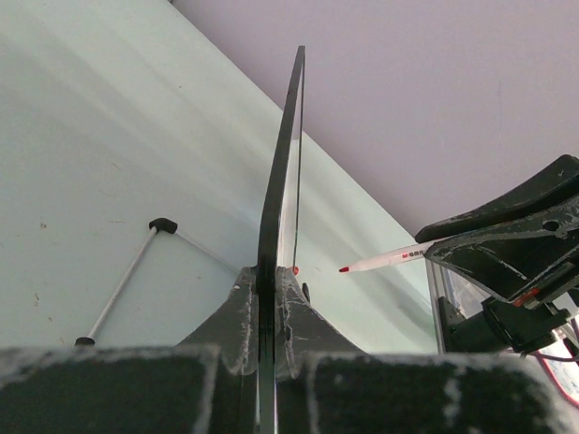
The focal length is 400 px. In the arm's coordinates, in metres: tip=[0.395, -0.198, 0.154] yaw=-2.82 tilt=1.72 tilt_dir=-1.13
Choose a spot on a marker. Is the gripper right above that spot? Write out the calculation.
Marker: at (410, 253)
Where the gripper would land: (103, 426)
Offset right in the image ~ 0.131 m
Offset up in the image ~ 0.105 m
Image right, in the arm's axes = (cos(yaw), sin(yaw)) = (cos(-2.82), sin(-2.82)) = (-0.949, -0.316)
Image up, in the arm's axes = (-sin(yaw), cos(yaw)) = (0.316, -0.949)
Move = offset right * image right + offset up * image up = 0.131 * (-0.949, -0.316) + 0.105 * (0.316, -0.949) = (-0.091, -0.141) m
New position = tip + move = (0.395, -0.198) + (-0.091, -0.141) = (0.304, -0.339) m
Length of the move = sqrt((-0.091)**2 + (-0.141)**2) = 0.168 m
Lined up (within 0.02 m)? 0.168 >= 0.02, so no
